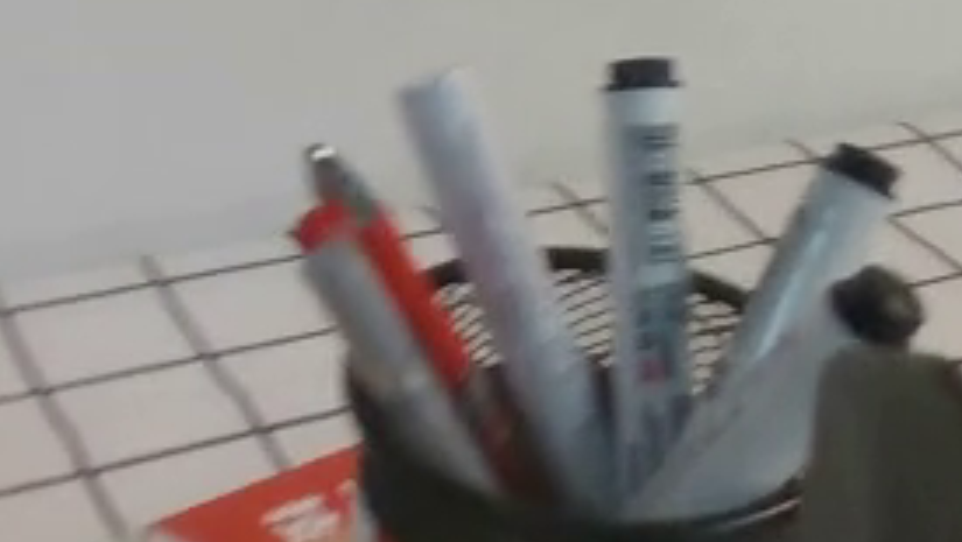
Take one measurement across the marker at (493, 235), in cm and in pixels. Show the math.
Actual span ≈ 7.7 cm
Edge pixels: (431, 77), (600, 510)
Span in pixels = sqrt((600 - 431)^2 + (510 - 77)^2) = 465 px
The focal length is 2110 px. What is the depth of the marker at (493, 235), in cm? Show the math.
Distance = focal length * actual span / span in pixels = 2110 * 7.7 / 465 = 34.9 cm
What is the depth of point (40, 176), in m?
0.582
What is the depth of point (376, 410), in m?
0.340
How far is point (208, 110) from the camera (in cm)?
59.7
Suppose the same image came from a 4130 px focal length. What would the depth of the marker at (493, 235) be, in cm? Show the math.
Distance = focal length * actual span / span in pixels = 4130 * 7.7 / 465 = 68.4 cm
